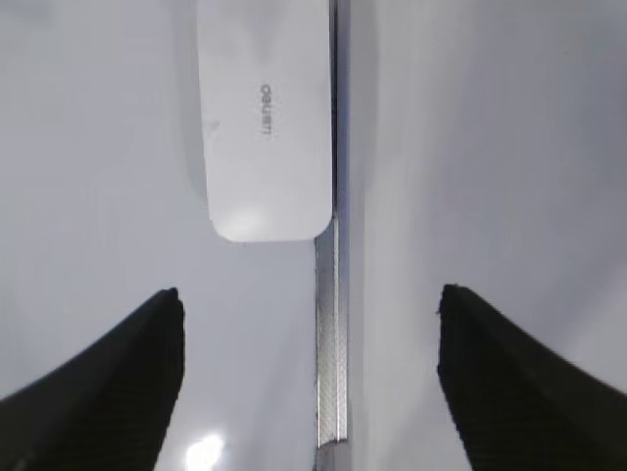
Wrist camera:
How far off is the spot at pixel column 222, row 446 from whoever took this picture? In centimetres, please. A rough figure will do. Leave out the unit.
29
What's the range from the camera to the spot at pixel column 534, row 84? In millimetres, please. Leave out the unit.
281
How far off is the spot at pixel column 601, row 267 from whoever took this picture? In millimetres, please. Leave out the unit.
301
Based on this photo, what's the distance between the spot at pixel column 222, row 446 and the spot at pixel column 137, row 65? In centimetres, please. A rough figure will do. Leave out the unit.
22
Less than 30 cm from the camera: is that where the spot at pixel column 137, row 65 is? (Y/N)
Y
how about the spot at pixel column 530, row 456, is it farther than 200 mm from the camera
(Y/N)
N
